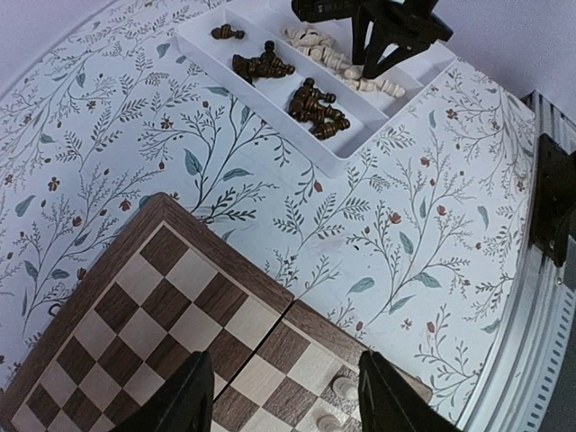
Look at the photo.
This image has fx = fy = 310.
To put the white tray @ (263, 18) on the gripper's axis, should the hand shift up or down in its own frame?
up
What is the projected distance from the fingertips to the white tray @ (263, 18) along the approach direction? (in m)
about 0.388 m
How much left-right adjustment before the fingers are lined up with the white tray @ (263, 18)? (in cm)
left 3.3 cm
